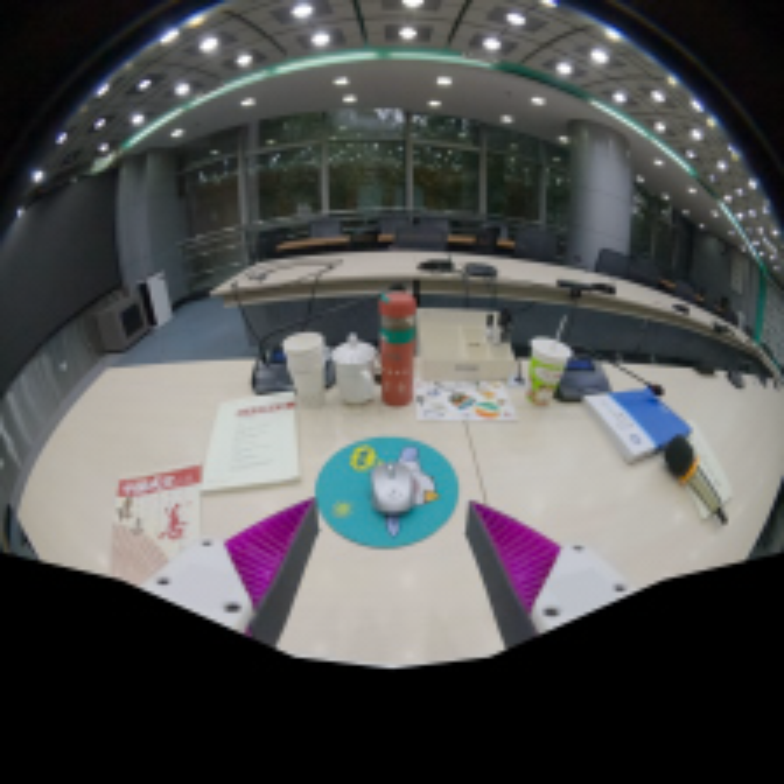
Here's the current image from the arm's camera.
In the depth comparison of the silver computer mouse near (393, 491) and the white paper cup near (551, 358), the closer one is the silver computer mouse.
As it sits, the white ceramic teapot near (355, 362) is 12 centimetres tall.
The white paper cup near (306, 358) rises 14 centimetres from the table.
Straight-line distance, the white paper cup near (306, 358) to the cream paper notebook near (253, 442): 19 centimetres.
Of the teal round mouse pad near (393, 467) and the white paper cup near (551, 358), the white paper cup is taller.
